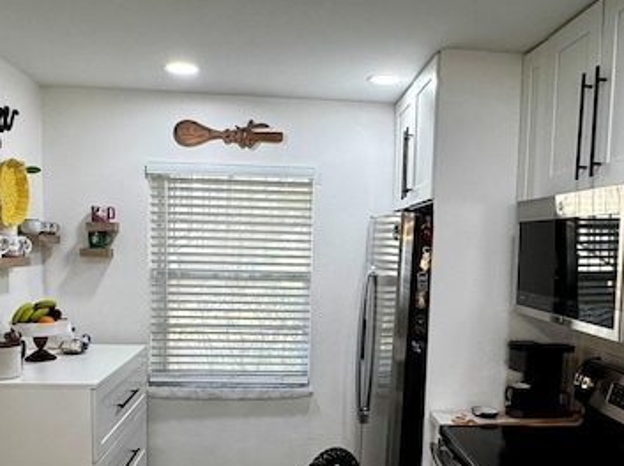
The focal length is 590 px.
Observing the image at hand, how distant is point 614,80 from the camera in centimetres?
179

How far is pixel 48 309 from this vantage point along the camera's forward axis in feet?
9.71

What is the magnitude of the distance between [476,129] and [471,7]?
0.53 m

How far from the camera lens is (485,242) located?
246cm

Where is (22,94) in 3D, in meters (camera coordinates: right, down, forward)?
(-1.44, -0.67, 3.13)

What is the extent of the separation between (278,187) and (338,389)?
47.7 inches

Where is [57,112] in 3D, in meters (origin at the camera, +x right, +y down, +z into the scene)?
(-1.37, -0.64, 3.39)

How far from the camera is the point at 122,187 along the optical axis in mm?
3391

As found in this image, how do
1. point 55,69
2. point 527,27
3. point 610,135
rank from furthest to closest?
point 55,69 → point 527,27 → point 610,135

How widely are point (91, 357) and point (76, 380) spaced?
526 mm

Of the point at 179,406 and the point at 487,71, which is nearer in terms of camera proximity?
the point at 487,71

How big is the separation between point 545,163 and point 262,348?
1.89 metres

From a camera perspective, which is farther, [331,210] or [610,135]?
[331,210]

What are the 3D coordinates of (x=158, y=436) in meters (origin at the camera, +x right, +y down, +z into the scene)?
(-0.89, 1.19, 3.36)

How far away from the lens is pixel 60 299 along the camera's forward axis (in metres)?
3.34

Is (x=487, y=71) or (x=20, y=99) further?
(x=20, y=99)

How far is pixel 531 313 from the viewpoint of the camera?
86.6 inches

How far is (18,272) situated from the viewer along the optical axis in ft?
9.94

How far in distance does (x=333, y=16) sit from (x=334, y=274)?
5.15ft

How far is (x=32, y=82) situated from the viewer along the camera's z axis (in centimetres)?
327

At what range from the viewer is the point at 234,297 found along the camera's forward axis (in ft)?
11.2

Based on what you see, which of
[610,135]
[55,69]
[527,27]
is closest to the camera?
[610,135]

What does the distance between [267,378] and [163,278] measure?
32.6 inches
